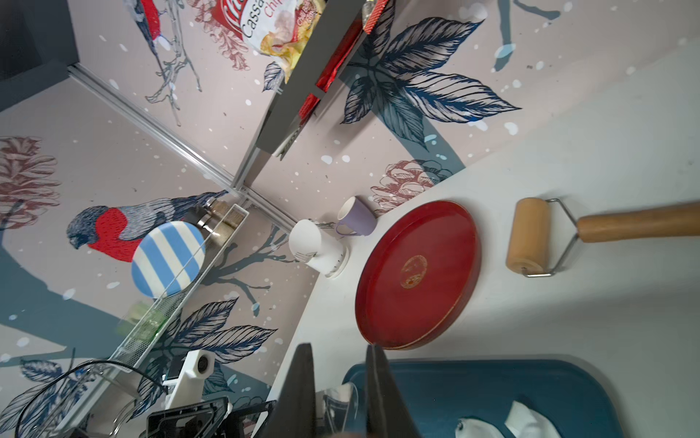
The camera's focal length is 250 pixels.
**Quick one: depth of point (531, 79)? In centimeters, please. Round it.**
roughly 44 cm

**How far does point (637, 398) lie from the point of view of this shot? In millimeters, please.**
roughly 198 mm

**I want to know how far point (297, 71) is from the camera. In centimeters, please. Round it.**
roughly 37 cm

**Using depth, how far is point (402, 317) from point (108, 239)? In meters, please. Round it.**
roughly 0.80 m

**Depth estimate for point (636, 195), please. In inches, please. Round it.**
roughly 11 in

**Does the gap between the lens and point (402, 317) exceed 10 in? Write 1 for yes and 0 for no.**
1

